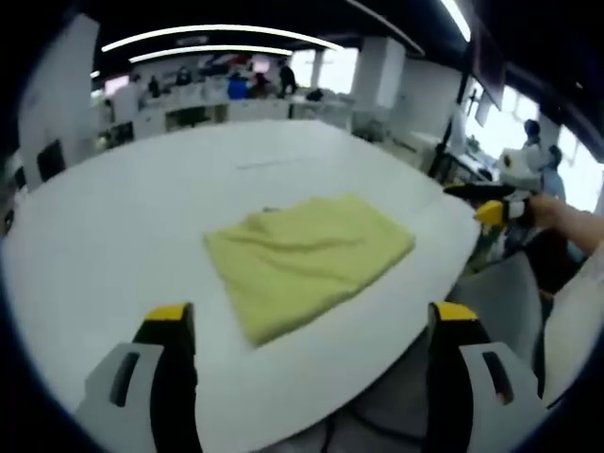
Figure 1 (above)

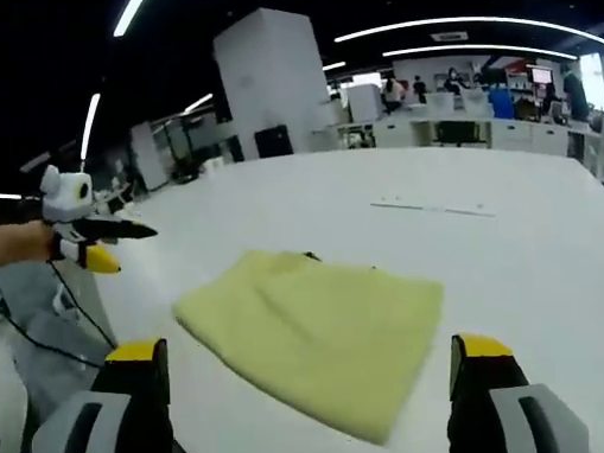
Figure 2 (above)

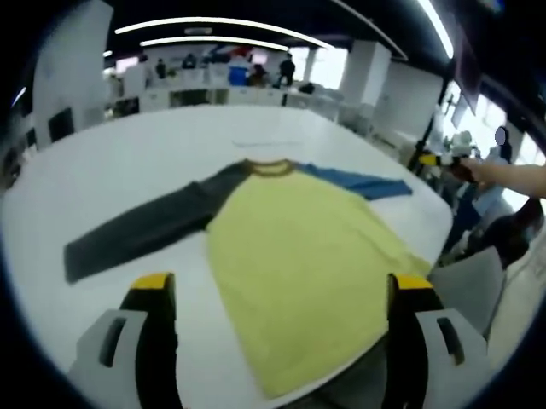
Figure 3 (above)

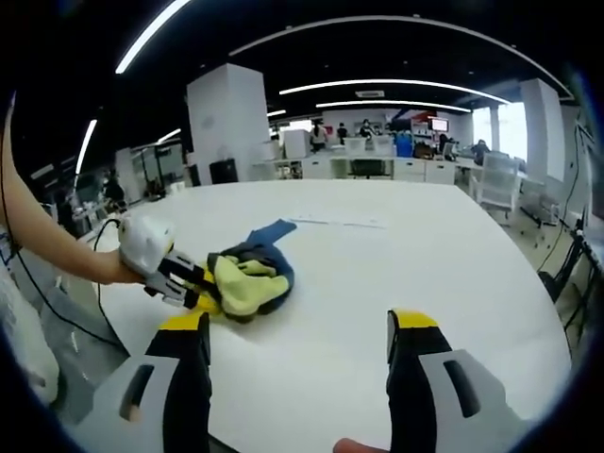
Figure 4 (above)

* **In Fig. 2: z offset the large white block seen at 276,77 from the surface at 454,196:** 2.15 m.
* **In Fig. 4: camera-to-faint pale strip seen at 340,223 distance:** 0.58 m.
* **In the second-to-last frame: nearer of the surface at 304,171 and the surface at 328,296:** The surface at 328,296.
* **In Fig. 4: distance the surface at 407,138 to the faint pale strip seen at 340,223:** 2.15 m.
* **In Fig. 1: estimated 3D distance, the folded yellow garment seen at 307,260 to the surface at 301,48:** 8.14 m.
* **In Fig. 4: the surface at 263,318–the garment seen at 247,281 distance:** 0.07 m.
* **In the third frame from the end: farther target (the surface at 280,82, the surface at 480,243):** The surface at 280,82.
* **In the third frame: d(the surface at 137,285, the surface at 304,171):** 0.44 m.
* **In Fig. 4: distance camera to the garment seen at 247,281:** 0.29 m.
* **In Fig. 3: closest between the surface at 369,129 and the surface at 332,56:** The surface at 369,129.
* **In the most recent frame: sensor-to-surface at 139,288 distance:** 0.37 m.
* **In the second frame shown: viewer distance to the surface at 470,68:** 4.84 m.
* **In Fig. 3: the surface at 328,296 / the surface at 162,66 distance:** 7.45 m.
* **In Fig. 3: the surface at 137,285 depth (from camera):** 0.07 m.
